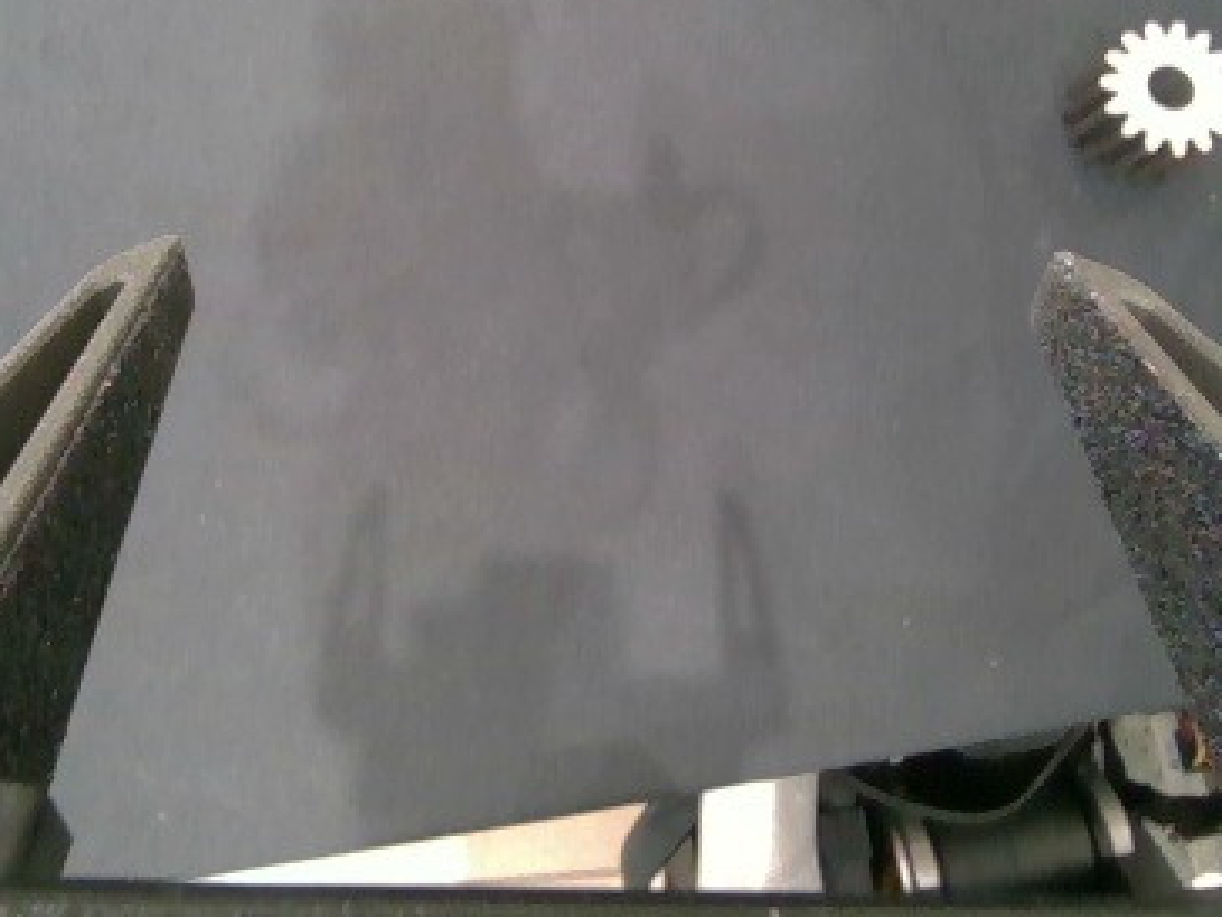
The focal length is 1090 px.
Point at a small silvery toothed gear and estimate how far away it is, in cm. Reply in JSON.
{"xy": [1146, 122], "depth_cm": 32.2}
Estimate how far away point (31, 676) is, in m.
0.085
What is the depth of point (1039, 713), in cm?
31.8
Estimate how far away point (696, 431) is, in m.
0.332
